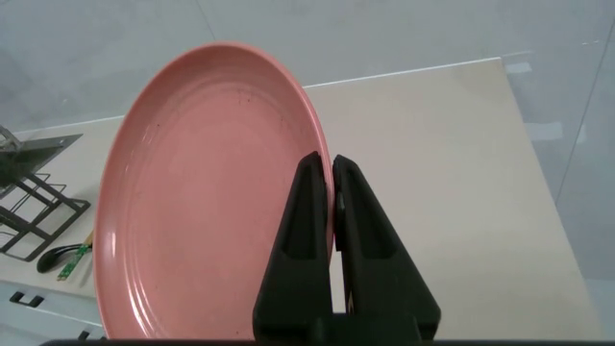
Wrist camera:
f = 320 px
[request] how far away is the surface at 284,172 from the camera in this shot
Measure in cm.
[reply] about 14.0 cm
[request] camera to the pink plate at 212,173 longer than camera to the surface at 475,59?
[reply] nope
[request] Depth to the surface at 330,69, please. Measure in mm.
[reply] about 750 mm
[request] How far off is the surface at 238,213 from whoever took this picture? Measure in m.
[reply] about 0.156 m
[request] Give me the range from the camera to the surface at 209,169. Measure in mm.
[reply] about 168 mm
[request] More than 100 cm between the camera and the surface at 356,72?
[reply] nope
